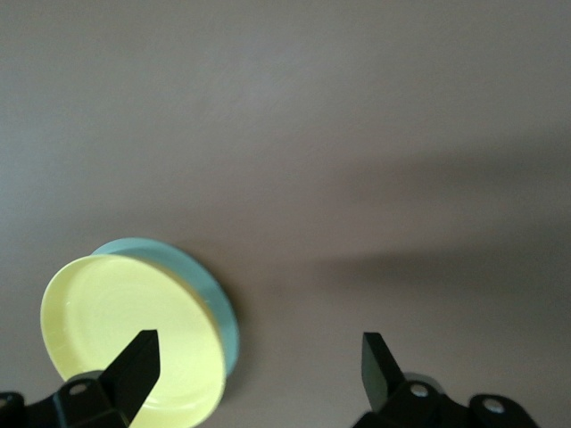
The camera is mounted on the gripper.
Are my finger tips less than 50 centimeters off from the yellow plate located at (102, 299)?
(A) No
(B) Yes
(B)
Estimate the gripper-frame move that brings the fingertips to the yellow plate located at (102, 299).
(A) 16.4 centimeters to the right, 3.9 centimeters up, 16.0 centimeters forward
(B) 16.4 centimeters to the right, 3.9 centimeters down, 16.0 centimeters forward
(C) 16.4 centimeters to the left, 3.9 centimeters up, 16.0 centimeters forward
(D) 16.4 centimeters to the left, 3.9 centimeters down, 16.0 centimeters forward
(D)
